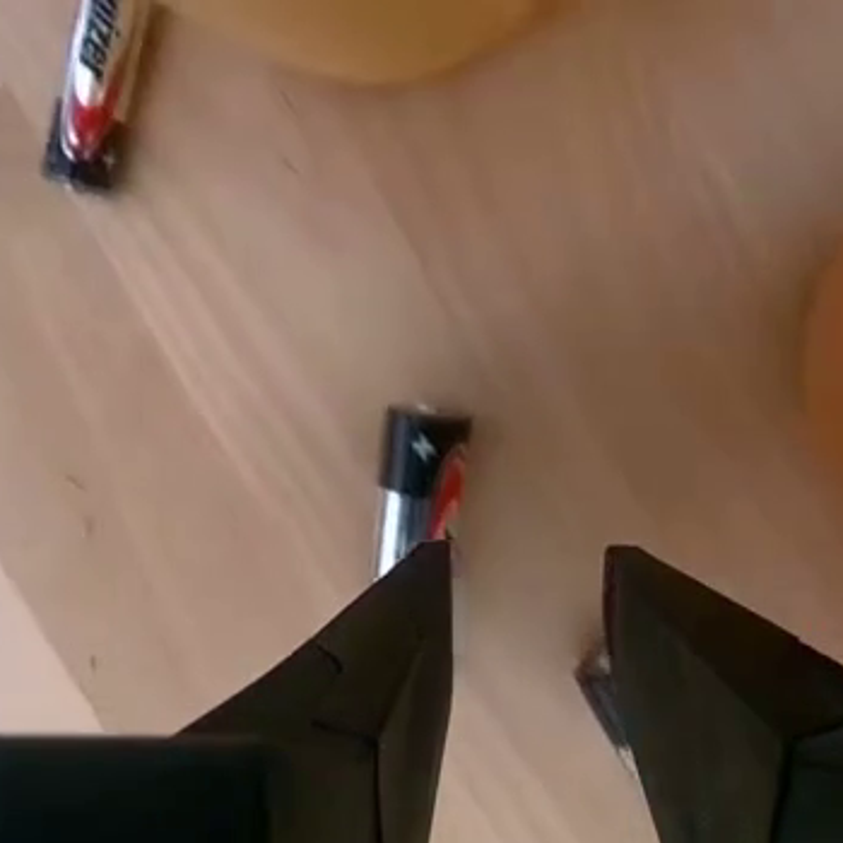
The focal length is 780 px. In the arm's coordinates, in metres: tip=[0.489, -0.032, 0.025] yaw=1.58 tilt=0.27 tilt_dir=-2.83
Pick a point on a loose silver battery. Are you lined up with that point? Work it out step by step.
Loose silver battery: at (417, 490)
Where the gripper would land: (542, 539)
Error right in the picture ≈ -0.020 m
Error up in the picture ≈ 0.009 m
Picture right, in the arm's axes = (cos(yaw), sin(yaw)) = (cos(1.58), sin(1.58)) = (-0.009, 1.000)
Picture up, in the arm's axes = (-sin(yaw), cos(yaw)) = (-1.000, -0.009)
Move = error right * picture right + error up * picture up = -0.020 * (-0.009, 1.000) + 0.009 * (-1.000, -0.009) = (-0.009, -0.020) m
Target = tip + move = (0.489, -0.032) + (-0.009, -0.020) = (0.480, -0.052) m
Distance to move = sqrt((-0.009)^2 + (-0.020)^2) = 0.022 m
Lined up (within 0.02 m)? 0.022 >= 0.02, so no
